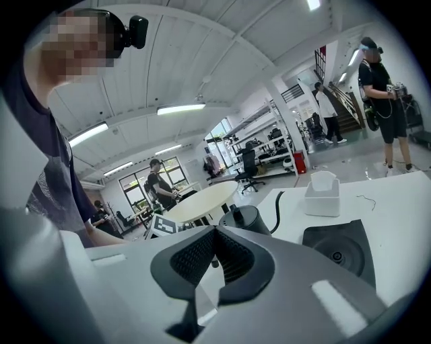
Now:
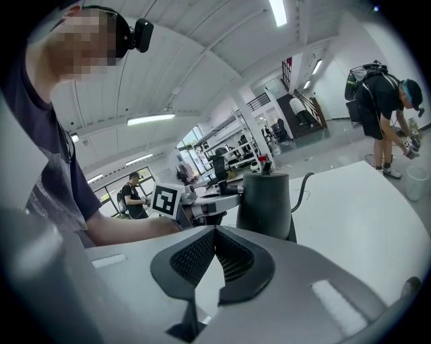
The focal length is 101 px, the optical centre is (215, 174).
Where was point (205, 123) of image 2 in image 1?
[233, 115]
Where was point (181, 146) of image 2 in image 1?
[209, 138]
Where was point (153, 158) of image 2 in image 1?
[182, 148]
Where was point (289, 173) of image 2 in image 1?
[325, 175]
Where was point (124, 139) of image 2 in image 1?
[154, 129]
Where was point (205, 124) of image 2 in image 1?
[234, 116]
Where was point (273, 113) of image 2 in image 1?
[307, 106]
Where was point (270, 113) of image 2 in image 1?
[303, 107]
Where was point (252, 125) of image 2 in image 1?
[287, 117]
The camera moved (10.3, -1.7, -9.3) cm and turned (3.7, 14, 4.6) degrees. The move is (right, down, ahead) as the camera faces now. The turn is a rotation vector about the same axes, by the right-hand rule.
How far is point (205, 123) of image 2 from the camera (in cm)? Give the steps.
Same point in image 1: (233, 115)
Lens distortion: too large to triangulate
Depth by eye ~ 665.9 cm
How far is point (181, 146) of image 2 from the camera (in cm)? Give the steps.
Same point in image 1: (209, 138)
Lens distortion: small
Corrected for the turn = (209, 138) rotated by (-3.7, -14, -4.6) degrees = (181, 145)
Disparity in y = 145 - 146 = -1 px, too small to triangulate
Depth by eye ~ 511.0 cm
